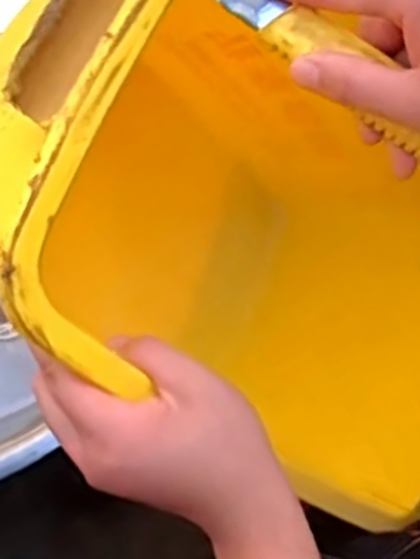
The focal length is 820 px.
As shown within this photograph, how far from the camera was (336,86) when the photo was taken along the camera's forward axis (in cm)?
34.1

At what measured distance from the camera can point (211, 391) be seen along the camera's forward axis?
384 millimetres

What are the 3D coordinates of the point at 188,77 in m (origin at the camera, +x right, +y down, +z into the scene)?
(-0.017, -0.165, 0.651)

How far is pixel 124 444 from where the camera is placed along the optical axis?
0.366 metres

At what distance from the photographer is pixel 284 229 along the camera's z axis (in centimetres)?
71.0

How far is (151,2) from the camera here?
36.1cm

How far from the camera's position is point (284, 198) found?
701 mm

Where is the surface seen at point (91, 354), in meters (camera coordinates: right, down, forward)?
(-0.052, 0.032, 0.368)

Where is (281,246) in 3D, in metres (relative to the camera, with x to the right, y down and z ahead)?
(0.063, -0.030, 0.715)

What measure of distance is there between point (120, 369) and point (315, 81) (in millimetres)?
156

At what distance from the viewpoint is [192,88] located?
65.6cm

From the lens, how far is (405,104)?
1.084ft

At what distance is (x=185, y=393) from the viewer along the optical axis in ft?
1.252
